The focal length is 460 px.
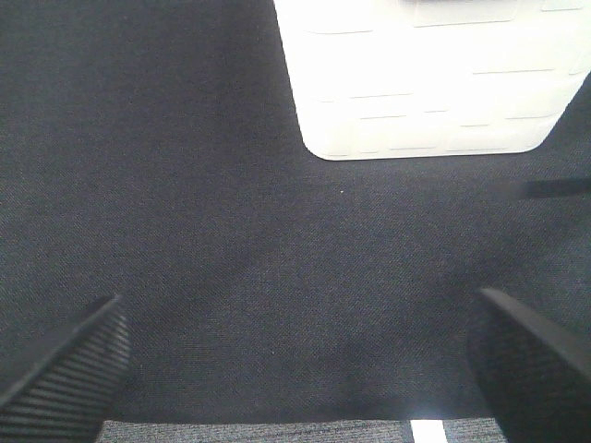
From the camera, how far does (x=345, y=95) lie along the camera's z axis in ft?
1.102

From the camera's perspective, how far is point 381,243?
0.368 m

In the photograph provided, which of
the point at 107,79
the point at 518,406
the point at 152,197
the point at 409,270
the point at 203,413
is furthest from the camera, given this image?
the point at 107,79

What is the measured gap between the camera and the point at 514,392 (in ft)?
0.315

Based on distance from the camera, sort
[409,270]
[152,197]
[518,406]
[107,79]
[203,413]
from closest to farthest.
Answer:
[518,406]
[203,413]
[409,270]
[152,197]
[107,79]

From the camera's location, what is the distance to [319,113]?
356 millimetres

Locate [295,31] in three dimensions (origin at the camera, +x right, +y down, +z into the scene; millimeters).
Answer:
(0, -109, 290)

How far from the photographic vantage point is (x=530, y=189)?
0.385 meters

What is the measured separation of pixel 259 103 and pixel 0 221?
255 mm

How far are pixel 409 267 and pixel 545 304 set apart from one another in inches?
3.79

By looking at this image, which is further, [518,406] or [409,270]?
[409,270]

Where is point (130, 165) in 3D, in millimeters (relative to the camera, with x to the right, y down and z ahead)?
(-153, -37, 430)

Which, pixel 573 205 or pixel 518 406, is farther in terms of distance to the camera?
pixel 573 205

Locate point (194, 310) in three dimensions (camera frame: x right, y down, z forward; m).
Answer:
(-0.076, 0.079, 0.347)

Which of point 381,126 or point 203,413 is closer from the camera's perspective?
point 203,413

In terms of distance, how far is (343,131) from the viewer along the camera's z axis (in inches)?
14.67

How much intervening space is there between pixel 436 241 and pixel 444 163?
3.06 inches

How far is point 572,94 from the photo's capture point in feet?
1.116

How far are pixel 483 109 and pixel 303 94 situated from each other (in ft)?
0.445

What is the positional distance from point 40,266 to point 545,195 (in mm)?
414

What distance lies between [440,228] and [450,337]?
8.8 cm

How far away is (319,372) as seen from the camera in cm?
31.7

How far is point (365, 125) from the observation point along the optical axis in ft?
1.201
